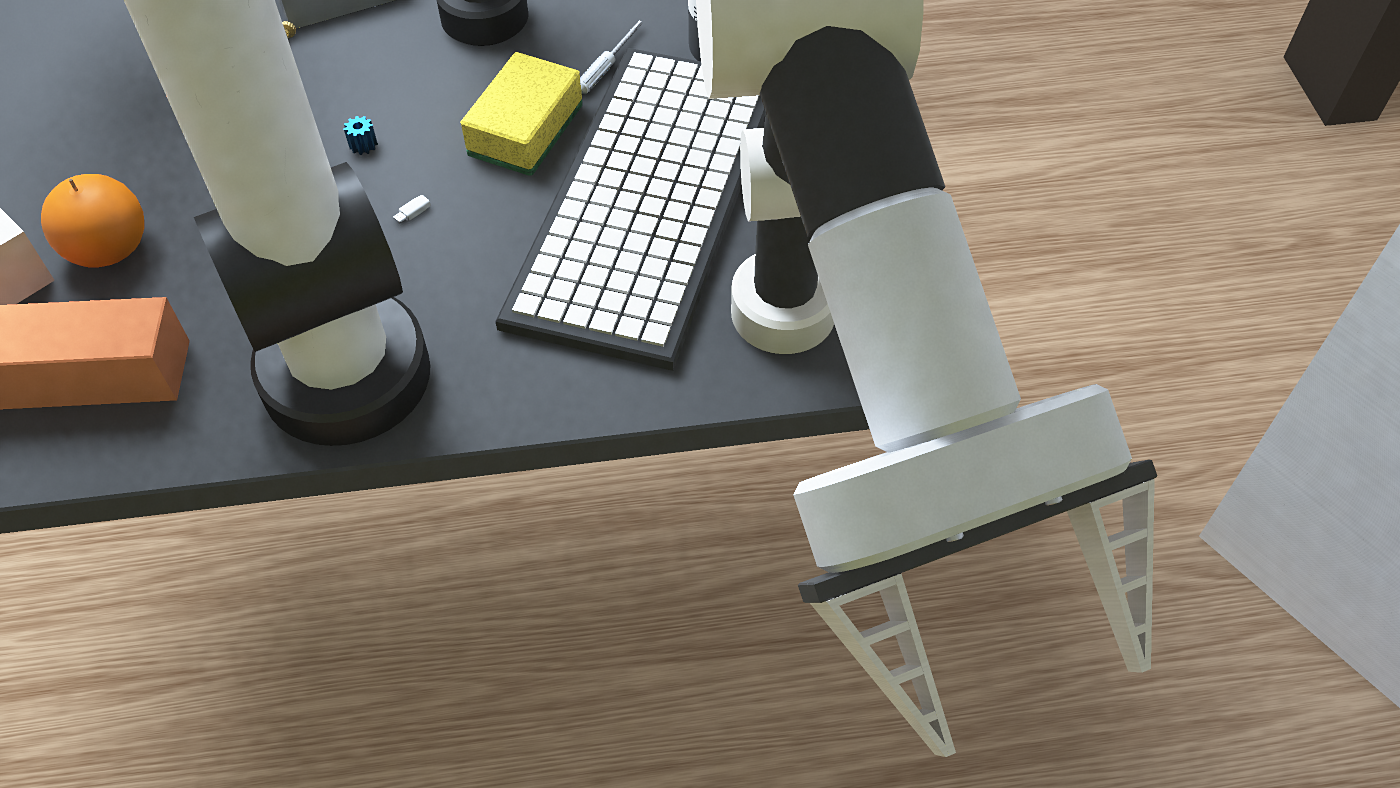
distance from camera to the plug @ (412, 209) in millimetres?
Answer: 971 millimeters.
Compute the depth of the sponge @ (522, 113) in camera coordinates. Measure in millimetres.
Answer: 989 millimeters.
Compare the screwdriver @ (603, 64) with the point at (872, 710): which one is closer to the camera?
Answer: The screwdriver @ (603, 64).
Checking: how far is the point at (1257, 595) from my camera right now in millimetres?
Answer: 1586 millimeters.
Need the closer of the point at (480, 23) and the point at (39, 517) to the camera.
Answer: The point at (39, 517).
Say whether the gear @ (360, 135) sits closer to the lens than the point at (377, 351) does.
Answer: No.
